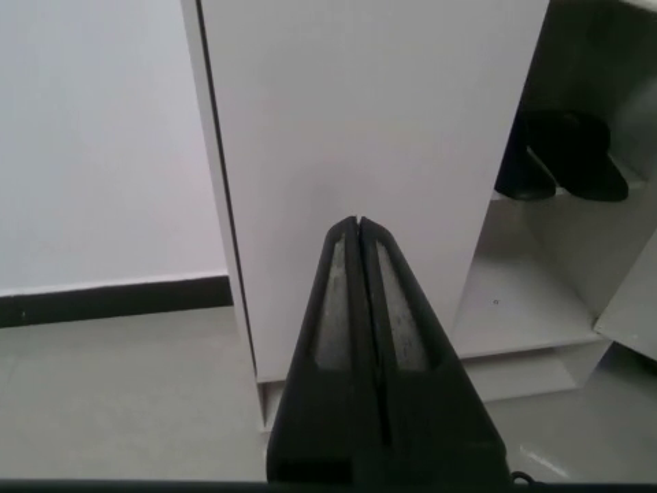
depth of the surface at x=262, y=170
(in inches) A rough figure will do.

13in

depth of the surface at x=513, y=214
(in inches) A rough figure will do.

30in

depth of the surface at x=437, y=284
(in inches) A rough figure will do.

18in

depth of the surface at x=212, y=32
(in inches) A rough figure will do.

11in

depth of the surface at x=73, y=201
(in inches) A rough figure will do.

25in

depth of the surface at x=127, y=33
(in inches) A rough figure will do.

20in

